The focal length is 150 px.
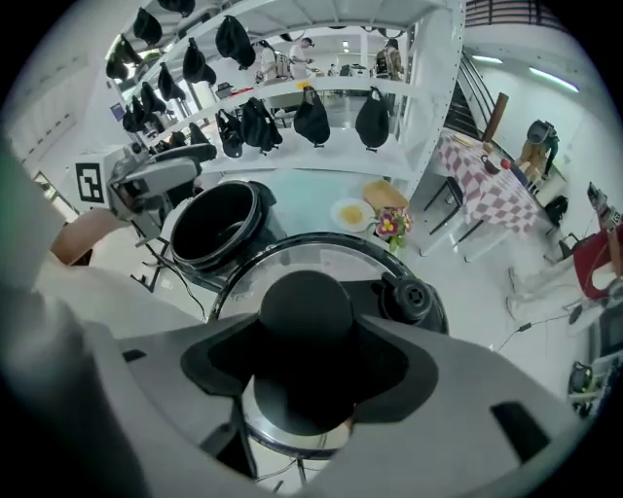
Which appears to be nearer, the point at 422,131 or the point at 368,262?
the point at 368,262

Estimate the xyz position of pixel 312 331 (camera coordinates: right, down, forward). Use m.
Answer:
(0.002, 0.056, 0.086)

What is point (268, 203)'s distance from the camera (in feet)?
0.946

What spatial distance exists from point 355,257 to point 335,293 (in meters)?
0.068

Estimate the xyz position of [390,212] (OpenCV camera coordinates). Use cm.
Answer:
(19.2, -7.6, 31.9)

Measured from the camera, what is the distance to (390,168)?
0.690 metres

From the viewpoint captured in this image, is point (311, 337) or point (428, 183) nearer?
point (311, 337)

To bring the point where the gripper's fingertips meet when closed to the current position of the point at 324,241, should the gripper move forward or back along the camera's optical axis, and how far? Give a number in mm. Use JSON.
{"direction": "forward", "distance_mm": 62}

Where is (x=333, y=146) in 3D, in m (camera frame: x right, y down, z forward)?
(0.149, -0.628, 0.832)

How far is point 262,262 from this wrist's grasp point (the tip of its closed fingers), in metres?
0.092

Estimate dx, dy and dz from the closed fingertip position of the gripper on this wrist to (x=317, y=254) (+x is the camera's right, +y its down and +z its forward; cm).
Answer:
(1.6, -4.2, 5.7)

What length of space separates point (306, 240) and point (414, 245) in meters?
1.321

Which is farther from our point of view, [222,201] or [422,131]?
[422,131]

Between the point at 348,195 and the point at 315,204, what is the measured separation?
132 millimetres

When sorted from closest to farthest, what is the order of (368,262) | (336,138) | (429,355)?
(429,355) < (368,262) < (336,138)

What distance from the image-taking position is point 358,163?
71.6 cm

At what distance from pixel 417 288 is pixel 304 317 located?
10.1 centimetres

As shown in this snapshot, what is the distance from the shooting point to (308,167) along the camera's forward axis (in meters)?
0.737

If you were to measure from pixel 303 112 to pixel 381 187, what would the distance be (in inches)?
18.19

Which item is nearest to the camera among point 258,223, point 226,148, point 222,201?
point 258,223

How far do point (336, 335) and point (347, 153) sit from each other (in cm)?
93.7

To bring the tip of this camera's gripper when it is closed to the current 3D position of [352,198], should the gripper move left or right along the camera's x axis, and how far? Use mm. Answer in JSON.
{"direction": "right", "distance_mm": 168}

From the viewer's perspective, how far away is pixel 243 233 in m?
0.241

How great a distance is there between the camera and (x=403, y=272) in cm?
14.1

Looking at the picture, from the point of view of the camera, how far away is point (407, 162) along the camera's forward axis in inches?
28.04

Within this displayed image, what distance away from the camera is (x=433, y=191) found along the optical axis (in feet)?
4.392

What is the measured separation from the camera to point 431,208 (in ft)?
4.185
